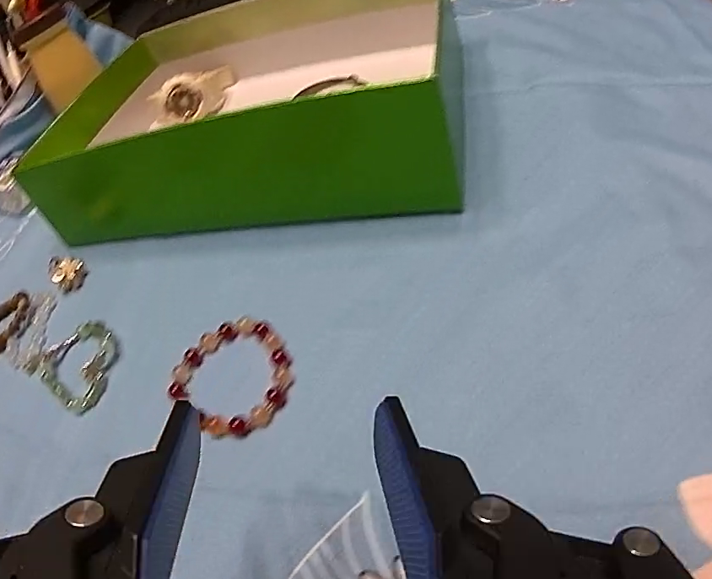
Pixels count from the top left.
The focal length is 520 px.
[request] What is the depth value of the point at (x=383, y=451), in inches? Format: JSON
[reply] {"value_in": 4.5}
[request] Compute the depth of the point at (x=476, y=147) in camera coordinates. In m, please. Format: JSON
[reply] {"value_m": 0.282}
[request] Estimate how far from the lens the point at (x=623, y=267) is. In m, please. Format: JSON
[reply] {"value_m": 0.204}
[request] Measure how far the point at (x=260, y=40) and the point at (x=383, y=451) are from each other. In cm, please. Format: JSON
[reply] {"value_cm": 38.0}
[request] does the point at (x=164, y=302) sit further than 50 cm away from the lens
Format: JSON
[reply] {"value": false}
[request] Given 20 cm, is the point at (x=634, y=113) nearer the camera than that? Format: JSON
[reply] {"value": false}
